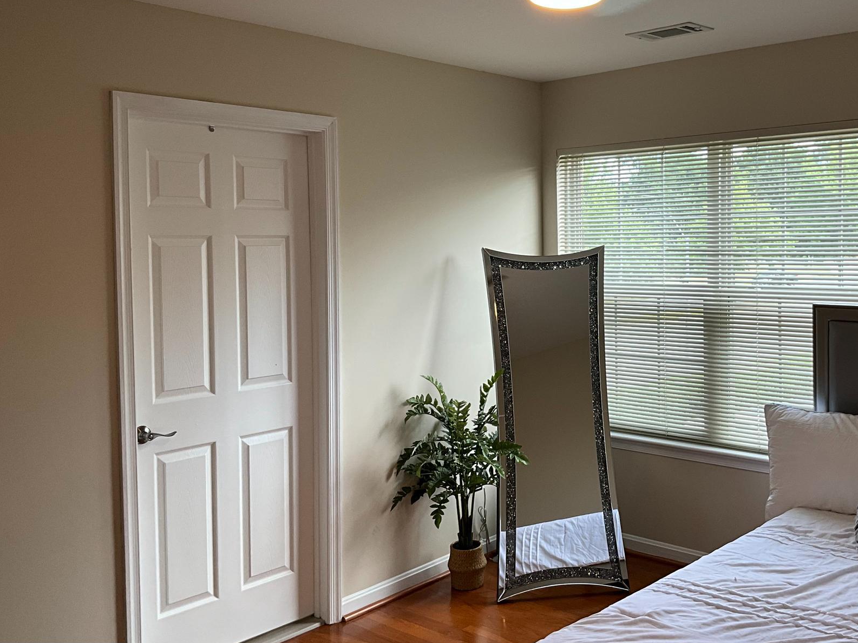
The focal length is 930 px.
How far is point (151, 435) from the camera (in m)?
3.322
